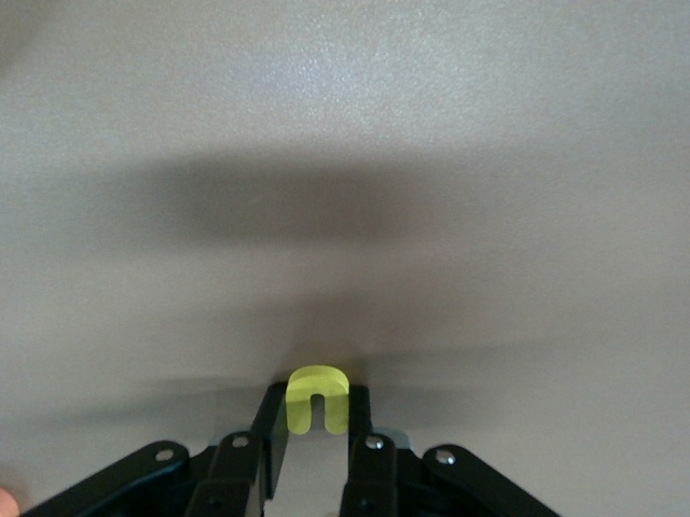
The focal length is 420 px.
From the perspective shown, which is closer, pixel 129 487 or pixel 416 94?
pixel 129 487

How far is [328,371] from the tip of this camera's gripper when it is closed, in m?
0.025

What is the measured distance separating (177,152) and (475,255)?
4.09 inches

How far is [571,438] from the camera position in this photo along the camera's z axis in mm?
160

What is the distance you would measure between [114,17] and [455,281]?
0.135 metres

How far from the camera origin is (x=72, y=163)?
5.28 inches

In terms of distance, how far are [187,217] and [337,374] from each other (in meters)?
0.075

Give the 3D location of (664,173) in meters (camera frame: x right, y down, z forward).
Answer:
(0.102, -0.028, 0.133)

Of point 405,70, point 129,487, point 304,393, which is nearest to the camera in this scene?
point 129,487

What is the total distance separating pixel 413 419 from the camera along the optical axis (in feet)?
0.520

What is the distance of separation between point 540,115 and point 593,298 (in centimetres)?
6.6

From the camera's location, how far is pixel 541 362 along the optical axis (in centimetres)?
15.2

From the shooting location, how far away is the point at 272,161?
0.438 ft

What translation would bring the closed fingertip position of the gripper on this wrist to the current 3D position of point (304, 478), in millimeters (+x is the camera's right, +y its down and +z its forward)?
(-7, 28, 3)

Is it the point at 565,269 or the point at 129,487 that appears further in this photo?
the point at 565,269

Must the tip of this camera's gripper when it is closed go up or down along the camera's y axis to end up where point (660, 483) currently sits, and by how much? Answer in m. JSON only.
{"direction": "down", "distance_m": 0.029}

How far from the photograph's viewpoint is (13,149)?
133mm

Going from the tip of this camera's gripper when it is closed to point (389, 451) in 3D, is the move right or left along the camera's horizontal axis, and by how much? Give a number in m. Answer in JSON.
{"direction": "right", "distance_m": 0.022}

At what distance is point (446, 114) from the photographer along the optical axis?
12.9 centimetres

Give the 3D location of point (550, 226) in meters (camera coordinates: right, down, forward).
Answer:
(0.068, -0.011, 0.138)

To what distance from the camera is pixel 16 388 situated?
15.7 cm

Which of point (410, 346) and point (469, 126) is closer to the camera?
point (469, 126)

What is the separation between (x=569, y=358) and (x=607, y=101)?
0.088m

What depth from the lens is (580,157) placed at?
0.434ft

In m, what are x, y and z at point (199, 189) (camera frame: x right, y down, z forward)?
(-0.048, -0.023, 0.136)

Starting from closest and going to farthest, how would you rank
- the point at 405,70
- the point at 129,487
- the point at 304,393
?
1. the point at 129,487
2. the point at 405,70
3. the point at 304,393
